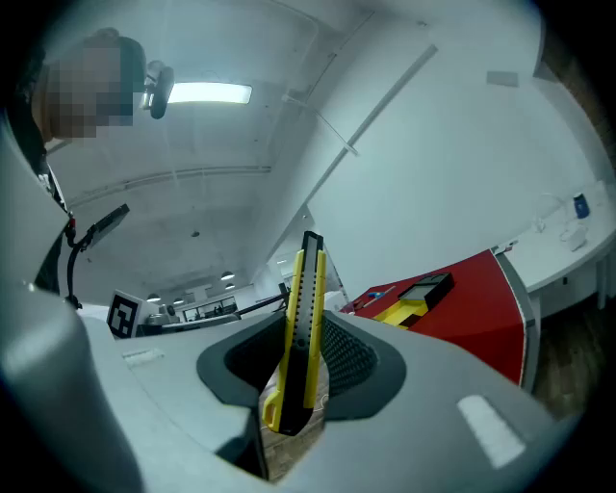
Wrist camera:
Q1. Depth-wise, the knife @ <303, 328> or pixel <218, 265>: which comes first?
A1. the knife @ <303, 328>

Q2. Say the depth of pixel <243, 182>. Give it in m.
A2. 2.946 meters

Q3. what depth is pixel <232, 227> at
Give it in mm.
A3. 4269 millimeters

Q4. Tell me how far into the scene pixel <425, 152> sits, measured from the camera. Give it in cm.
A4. 80.7 centimeters

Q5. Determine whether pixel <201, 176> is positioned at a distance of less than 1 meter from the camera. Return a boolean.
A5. false

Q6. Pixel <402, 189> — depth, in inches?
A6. 40.9 inches

